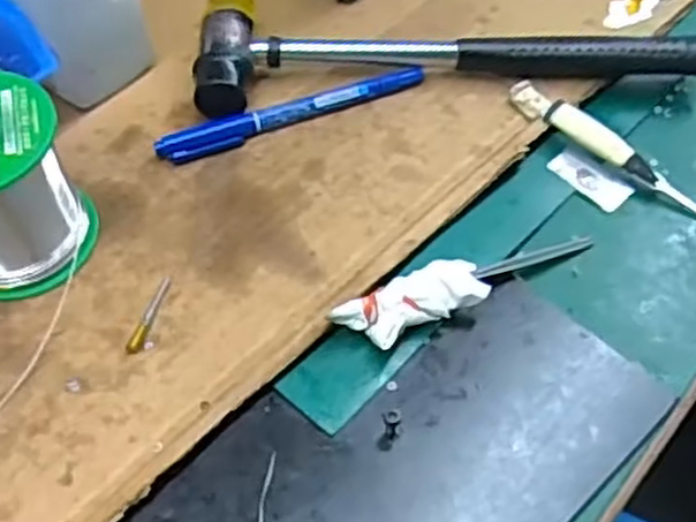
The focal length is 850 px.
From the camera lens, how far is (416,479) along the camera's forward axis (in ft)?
1.069

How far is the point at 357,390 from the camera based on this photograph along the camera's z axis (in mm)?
345

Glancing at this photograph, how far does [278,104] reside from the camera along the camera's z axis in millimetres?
424

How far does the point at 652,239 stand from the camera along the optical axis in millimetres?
398

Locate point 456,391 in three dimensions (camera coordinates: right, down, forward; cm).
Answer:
(4.5, 5.3, 34.9)

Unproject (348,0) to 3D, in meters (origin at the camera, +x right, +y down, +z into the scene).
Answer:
(0.000, -0.146, 0.480)

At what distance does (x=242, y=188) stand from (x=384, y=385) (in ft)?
0.395

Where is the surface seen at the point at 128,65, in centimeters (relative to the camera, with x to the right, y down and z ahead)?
(-11.4, -10.2, 44.0)

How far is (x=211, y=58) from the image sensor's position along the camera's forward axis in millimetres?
418

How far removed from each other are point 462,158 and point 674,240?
0.104 m

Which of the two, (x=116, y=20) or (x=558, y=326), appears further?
(x=116, y=20)

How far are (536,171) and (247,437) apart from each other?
7.57 inches

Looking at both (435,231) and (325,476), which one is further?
(435,231)

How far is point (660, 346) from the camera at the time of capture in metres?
0.362

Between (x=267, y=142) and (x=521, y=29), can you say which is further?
(x=521, y=29)

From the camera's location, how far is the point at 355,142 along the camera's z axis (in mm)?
417

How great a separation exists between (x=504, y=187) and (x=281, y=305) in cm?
12.6

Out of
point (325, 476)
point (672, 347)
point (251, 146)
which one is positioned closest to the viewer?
point (325, 476)

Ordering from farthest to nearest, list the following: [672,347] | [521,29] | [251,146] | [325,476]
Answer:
[521,29] > [251,146] > [672,347] > [325,476]

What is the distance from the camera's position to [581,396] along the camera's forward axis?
346 mm

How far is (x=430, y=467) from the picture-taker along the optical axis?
0.329 meters

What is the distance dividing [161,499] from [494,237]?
18.7 cm
